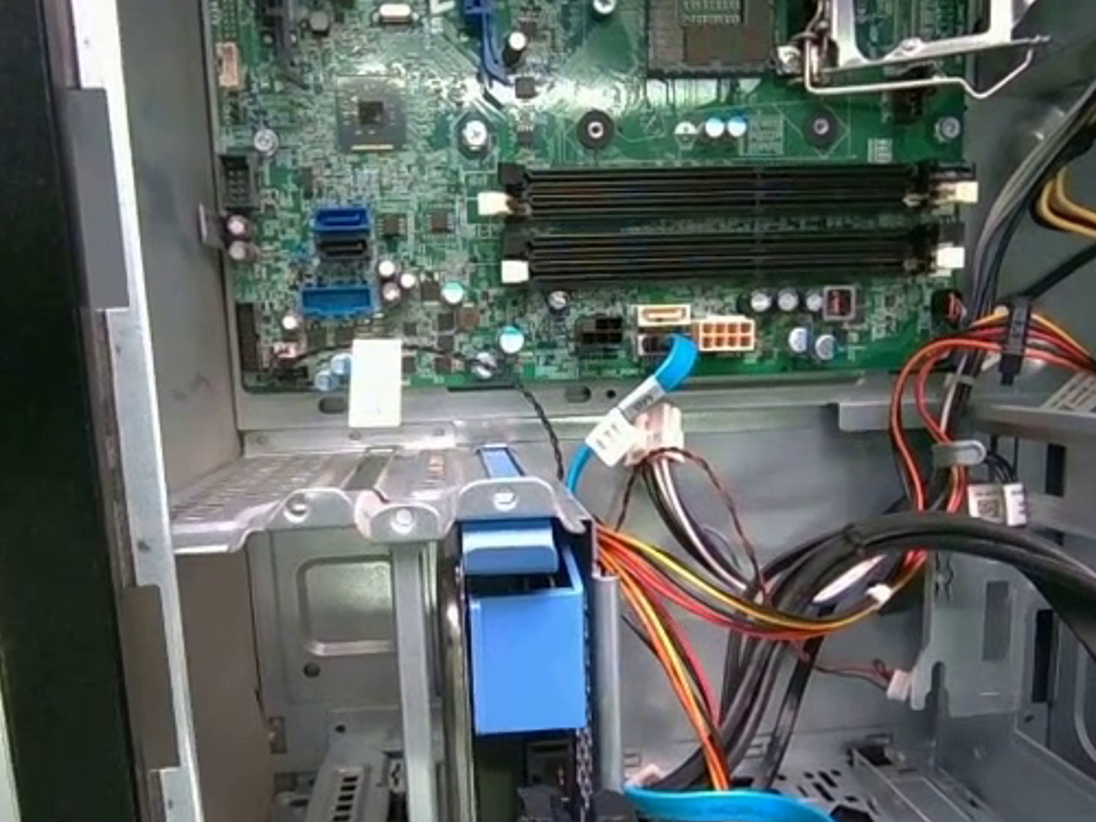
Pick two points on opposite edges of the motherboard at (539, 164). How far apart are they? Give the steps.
Physical span ≈ 24.4 cm
Edges: (219, 175), (960, 151)
Span in the image = √((960 − 219)² + (175 − 151)²) = 741 px
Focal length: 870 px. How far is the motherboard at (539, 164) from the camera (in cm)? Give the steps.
Distance from the camera = focal length × physical span / span in the image = 870 × 24.4 / 741 = 28.6 cm
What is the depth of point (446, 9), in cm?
27.2
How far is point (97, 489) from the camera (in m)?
0.13
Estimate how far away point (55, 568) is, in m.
0.13
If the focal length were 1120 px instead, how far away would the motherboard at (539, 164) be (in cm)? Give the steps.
Distance from the camera = focal length × physical span / span in the image = 1120 × 24.4 / 741 = 36.9 cm
